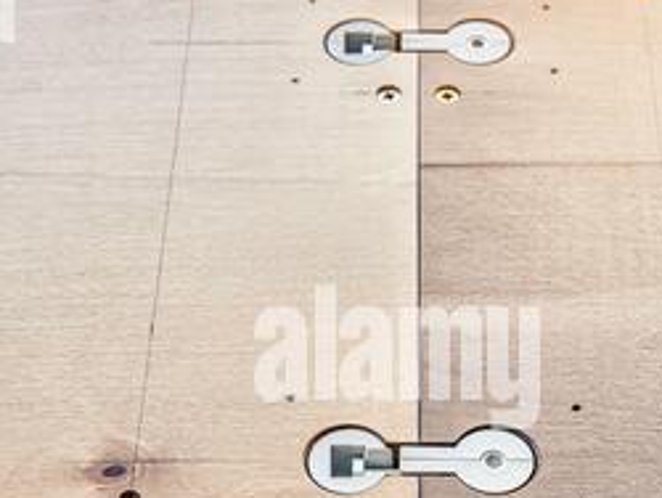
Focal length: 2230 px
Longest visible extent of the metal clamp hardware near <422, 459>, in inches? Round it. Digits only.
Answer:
4
